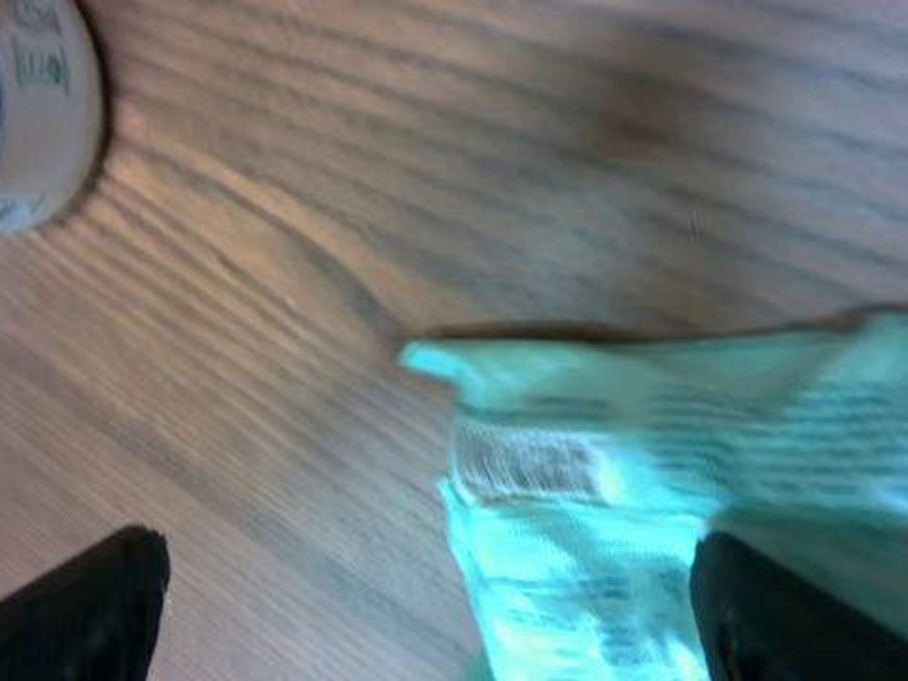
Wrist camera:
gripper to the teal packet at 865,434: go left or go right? Easy: right.
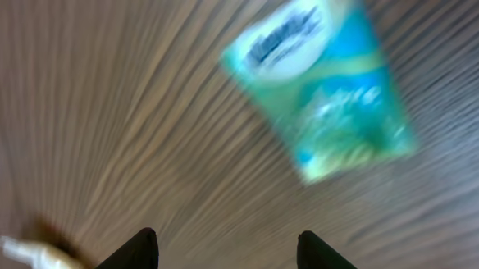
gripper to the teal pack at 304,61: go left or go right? Easy: right.
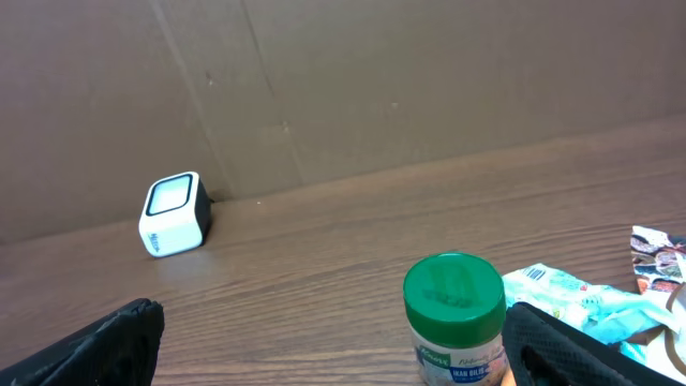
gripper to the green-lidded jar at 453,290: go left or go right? Easy: right.
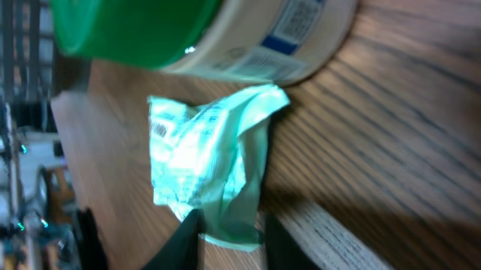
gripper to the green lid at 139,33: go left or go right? Easy: left.
